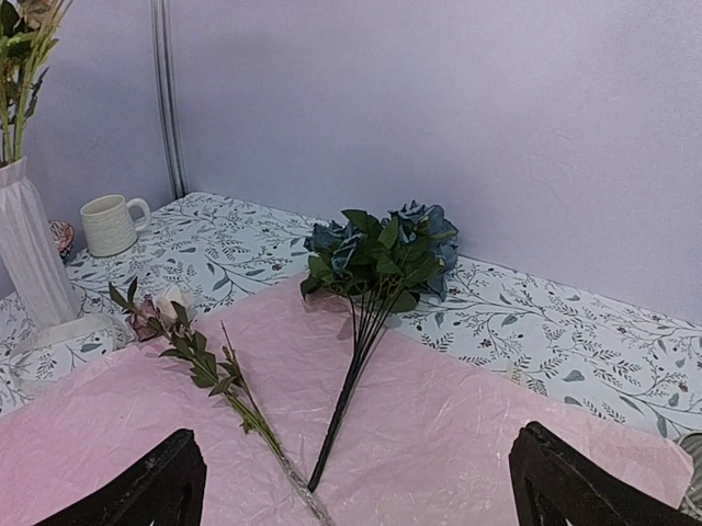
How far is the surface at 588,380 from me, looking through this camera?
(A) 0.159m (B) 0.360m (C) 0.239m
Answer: B
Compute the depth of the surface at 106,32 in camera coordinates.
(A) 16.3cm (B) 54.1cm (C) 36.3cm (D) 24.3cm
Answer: B
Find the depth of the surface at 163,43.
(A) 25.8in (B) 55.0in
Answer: A
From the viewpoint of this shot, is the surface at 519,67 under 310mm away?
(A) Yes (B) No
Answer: B
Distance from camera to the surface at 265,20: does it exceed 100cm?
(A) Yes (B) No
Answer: B
